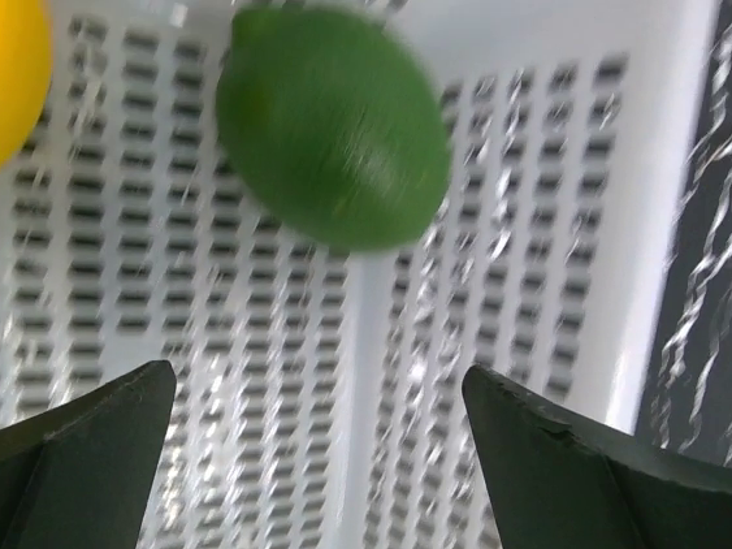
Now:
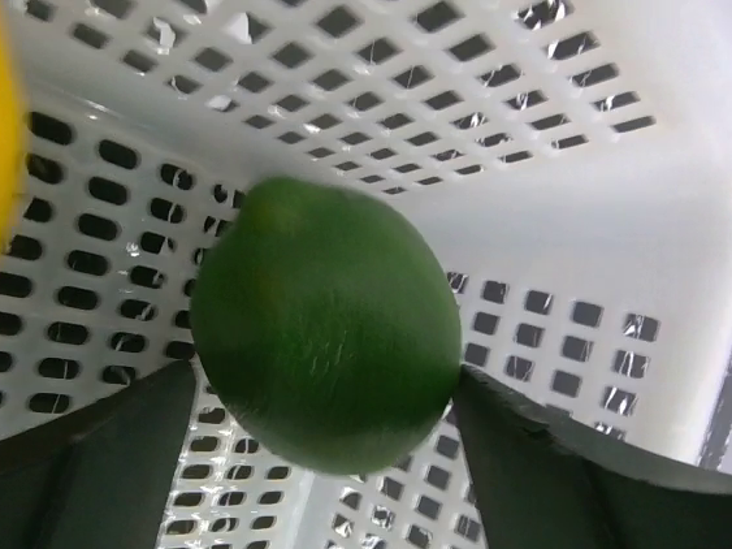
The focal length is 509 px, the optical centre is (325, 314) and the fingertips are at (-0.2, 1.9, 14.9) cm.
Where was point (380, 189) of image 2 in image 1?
[383, 3]
